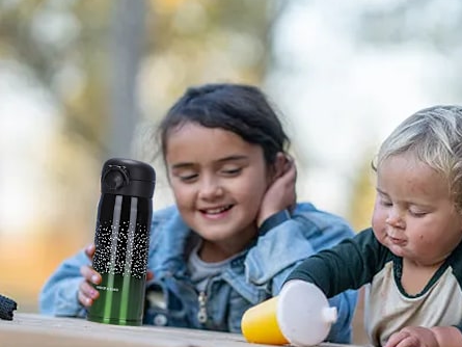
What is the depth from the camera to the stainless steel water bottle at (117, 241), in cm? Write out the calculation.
Edge pixels: (129, 159), (114, 324)
Actual size parallel to the image plane ≈ 31.8 cm
Apparent size = √((129 − 114)² + (324 − 159)²) = 166 px
Focal length ≈ 2200 px
Distance from the camera = focal length × actual size / apparent size = 2200 × 31.8 / 166 = 421.4 cm
